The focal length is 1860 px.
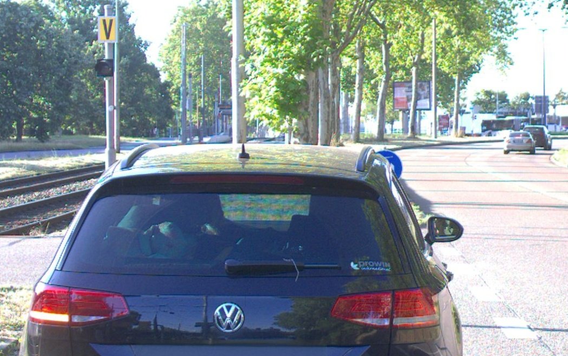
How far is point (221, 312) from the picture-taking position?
6360 millimetres

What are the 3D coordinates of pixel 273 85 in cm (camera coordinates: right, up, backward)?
(-23, 202, -4095)

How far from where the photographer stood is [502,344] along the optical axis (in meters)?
13.2

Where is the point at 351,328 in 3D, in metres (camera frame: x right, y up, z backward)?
(0.24, -0.54, -6.70)

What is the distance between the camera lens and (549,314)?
15.4 metres

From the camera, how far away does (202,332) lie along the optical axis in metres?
6.68

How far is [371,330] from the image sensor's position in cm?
679

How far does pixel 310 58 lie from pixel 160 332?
112ft

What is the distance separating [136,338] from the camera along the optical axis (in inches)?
263

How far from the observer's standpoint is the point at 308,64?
4060cm

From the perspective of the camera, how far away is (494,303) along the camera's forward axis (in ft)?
53.7

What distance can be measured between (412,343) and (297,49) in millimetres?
34509

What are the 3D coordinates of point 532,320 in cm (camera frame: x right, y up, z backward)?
(201, -114, -1497)

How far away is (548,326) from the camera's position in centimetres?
1445
